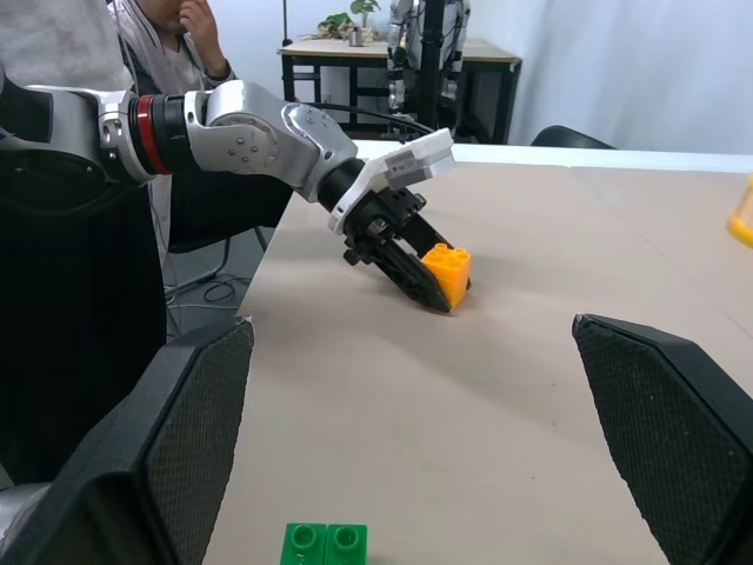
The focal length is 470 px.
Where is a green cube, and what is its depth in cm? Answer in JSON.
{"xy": [304, 538], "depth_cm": 16.2}
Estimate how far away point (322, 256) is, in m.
0.415
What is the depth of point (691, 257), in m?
0.439
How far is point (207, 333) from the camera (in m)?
0.080
